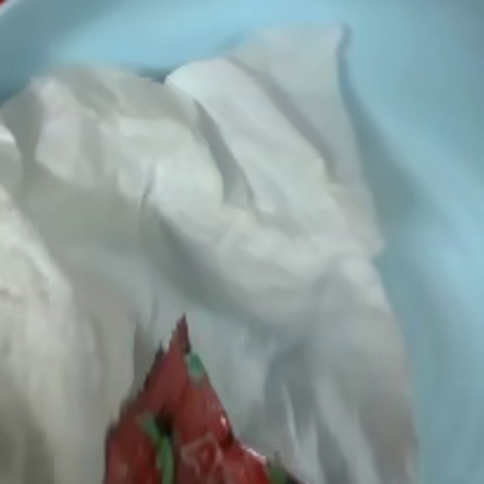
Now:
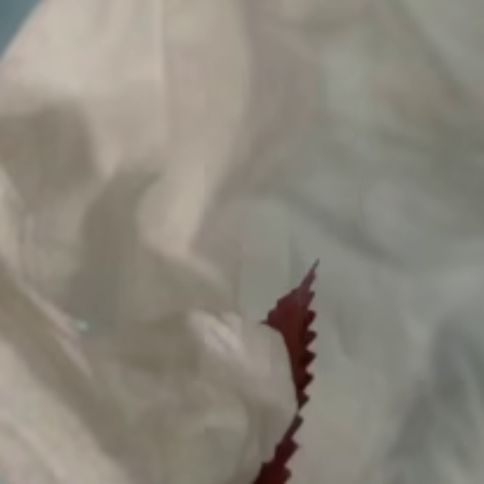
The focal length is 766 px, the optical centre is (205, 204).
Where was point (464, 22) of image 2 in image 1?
[335, 87]
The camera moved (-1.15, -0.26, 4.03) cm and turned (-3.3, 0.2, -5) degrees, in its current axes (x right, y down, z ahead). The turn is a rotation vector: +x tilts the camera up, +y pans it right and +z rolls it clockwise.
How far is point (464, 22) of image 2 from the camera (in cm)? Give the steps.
In image 1: (335, 87)
Lens distortion: small
With the camera's turn undone = (335, 87) rotated by (3.3, -0.2, 5) degrees = (345, 53)
Disparity in x = 345 − 464 = -119 px
Pixels from centre = 345 − 205 = 140 px
Depth = (focal length × move right − pixels from centre × move ahead) ÷ disparity = (766 × (-1.15) − 140 × 4.03) ÷ (-119) = (-880.9 − 564.2) ÷ (-119) = -1445.1 ÷ (-119) = 12.1 cm
